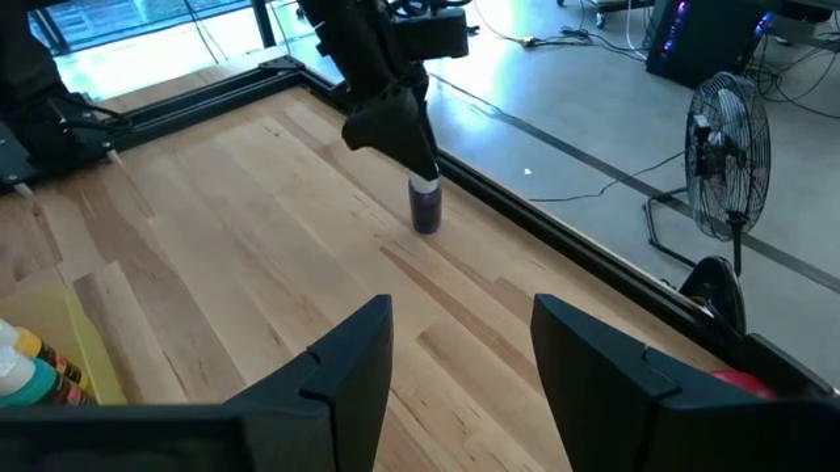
In this camera frame, the fingers aim at the white cap seen at x=16, y=365 once they move down.
For the fingertips to be even with the white cap seen at x=16, y=365, the arm must advance 12.6 centimetres.
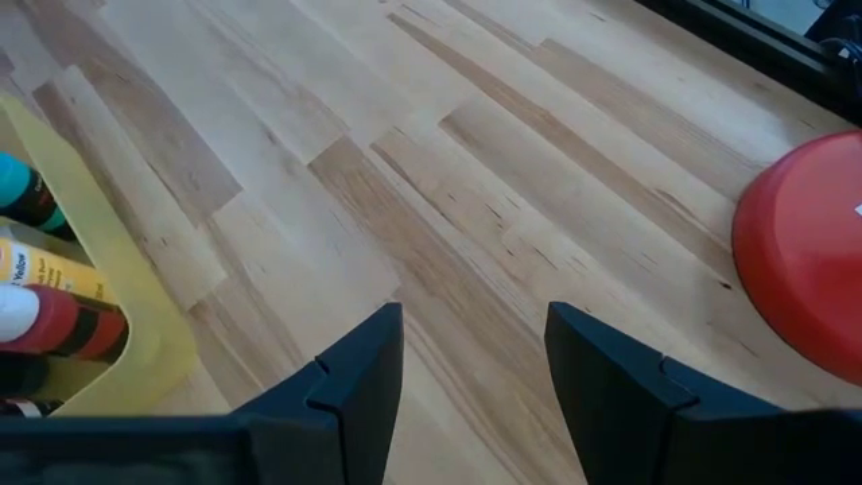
For the fingertips to be even with the larger yellow bottle seen at x=31, y=267, the arm must advance 11.4 centimetres.
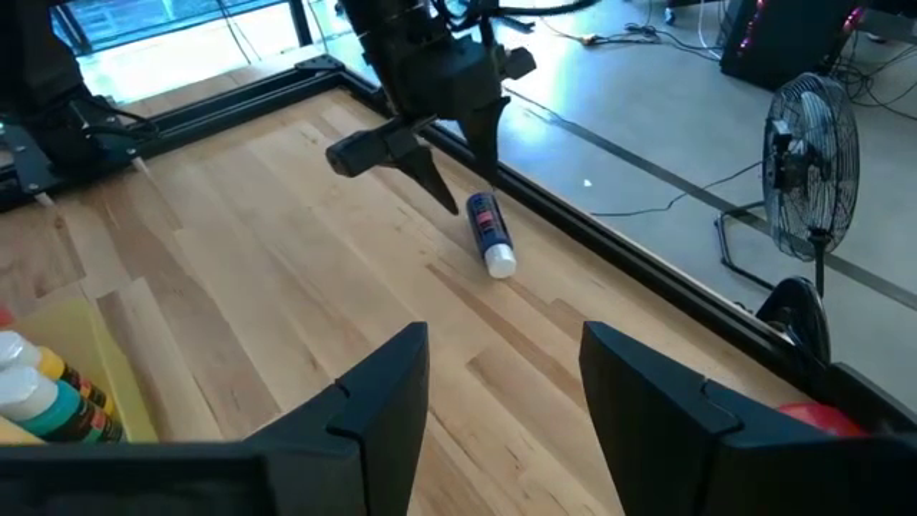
For the fingertips to be even with the black frame rail seen at x=833, y=381, the arm must advance 18.2 centimetres.
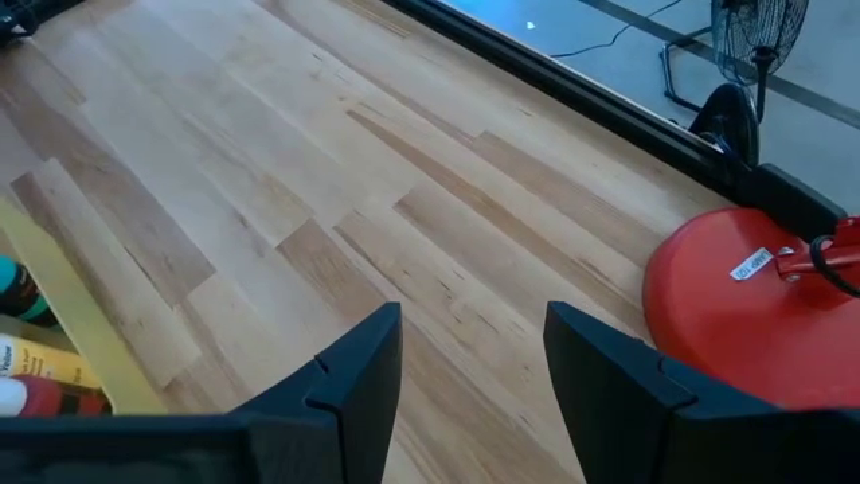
For the fingertips to be even with the larger yellow bottle seen at x=28, y=358, the arm must advance 11.9 centimetres.
